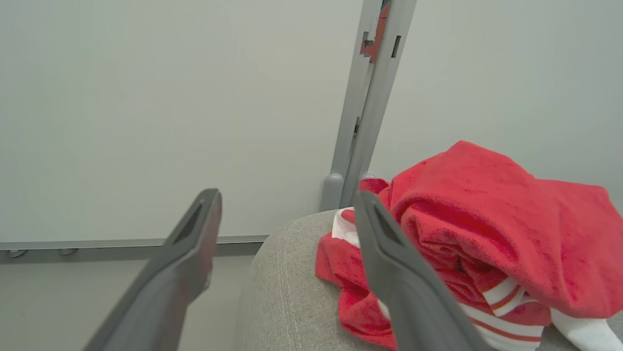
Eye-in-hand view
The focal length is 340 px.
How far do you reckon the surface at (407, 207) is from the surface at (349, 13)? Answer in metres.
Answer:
It comes to 0.386 metres.
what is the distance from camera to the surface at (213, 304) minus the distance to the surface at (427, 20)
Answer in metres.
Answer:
Estimated 0.087 metres.
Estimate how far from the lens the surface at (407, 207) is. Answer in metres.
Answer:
Close to 0.238 metres.
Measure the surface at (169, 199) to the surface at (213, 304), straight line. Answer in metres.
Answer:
Approximately 0.223 metres.
